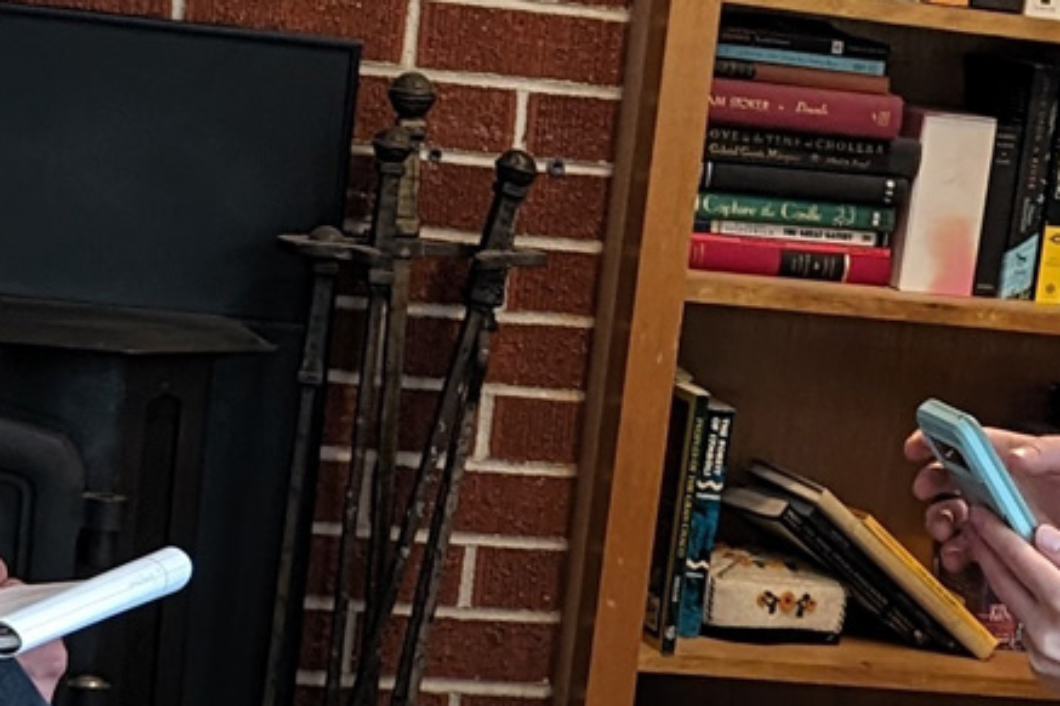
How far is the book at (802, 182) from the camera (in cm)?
261.5
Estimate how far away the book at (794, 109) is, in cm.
260.5
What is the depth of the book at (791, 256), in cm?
262.0
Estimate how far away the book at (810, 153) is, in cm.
261.9
